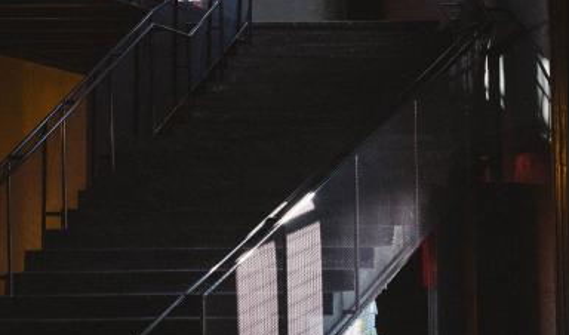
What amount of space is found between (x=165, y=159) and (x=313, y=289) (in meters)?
2.39

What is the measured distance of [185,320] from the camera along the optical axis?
9.36 meters

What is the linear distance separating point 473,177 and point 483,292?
1803mm

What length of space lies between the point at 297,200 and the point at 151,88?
327 cm

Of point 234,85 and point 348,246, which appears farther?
point 234,85

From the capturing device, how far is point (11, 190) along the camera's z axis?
9.89 meters

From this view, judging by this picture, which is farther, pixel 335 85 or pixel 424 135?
pixel 335 85

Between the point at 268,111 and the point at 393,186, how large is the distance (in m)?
2.20

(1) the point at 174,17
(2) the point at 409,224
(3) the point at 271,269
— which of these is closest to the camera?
(3) the point at 271,269

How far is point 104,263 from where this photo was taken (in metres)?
10.1

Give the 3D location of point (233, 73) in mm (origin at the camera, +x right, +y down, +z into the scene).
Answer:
(-469, -865, 13434)

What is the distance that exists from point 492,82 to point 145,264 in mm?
3612

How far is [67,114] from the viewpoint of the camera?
10346 millimetres

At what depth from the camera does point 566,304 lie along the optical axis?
9549mm

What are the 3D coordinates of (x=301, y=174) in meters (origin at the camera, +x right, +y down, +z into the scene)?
(0.13, 0.05, 11.12)

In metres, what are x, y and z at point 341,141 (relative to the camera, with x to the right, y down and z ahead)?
(0.45, -0.20, 11.56)

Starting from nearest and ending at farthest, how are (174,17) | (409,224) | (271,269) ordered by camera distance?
(271,269) → (409,224) → (174,17)

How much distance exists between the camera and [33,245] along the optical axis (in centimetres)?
1027

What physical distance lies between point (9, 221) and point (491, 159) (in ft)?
13.5

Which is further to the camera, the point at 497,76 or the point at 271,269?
the point at 497,76

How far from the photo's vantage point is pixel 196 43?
13.3 m

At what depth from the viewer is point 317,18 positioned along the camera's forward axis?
24.0m

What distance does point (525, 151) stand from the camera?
11647 millimetres
